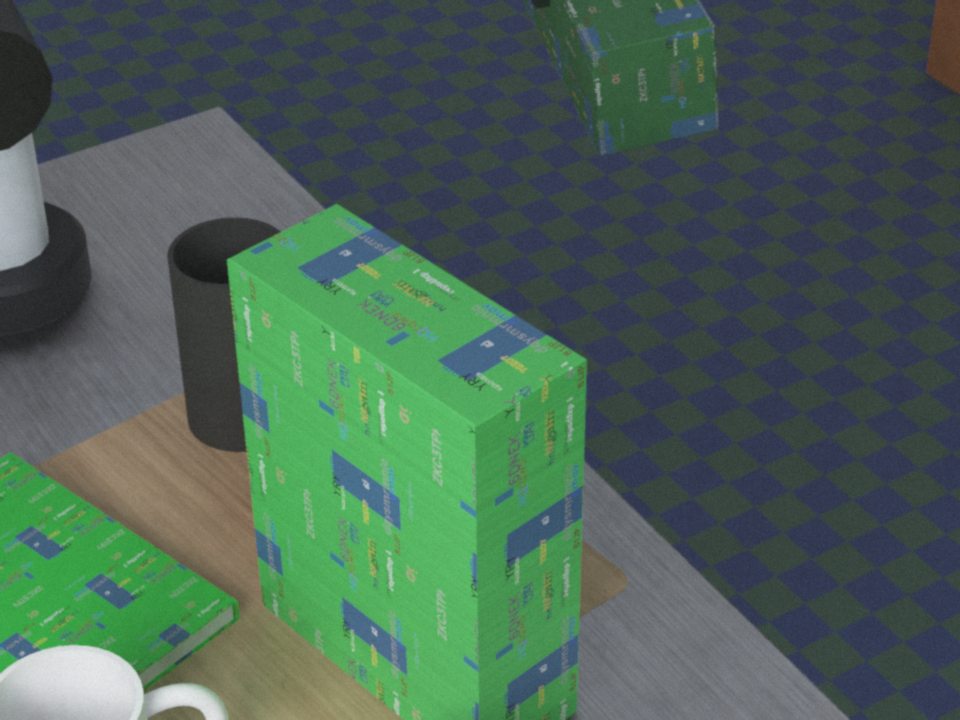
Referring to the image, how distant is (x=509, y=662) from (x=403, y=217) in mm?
2012

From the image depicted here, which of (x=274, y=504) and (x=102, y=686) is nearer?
(x=102, y=686)

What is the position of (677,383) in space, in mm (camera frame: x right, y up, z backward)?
(248, -30, -2640)

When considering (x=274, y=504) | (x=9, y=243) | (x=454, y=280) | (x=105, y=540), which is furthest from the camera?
(x=9, y=243)

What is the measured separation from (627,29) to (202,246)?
0.30m

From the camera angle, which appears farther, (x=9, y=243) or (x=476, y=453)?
(x=9, y=243)

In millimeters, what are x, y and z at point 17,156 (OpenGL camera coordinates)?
(-269, 119, -1224)

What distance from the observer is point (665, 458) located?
99.49 inches

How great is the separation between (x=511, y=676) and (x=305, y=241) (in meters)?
0.22

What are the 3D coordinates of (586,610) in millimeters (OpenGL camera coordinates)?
(55, -128, -1078)

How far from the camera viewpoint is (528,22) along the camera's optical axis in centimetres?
336.9

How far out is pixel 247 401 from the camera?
994 millimetres

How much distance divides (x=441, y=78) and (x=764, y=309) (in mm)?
739

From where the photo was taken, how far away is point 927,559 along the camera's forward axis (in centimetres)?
238.5

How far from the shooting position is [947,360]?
267.1cm

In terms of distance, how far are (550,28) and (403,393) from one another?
0.55 metres

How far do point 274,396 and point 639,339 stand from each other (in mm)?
1766

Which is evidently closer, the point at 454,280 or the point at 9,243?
the point at 454,280

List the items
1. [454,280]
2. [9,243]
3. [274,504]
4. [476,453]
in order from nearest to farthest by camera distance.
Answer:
[476,453] → [454,280] → [274,504] → [9,243]

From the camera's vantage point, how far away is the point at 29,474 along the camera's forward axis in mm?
1144

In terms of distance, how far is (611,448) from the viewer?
2.54 metres

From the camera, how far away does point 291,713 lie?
1024 millimetres

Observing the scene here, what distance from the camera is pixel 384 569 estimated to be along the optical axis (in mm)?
966
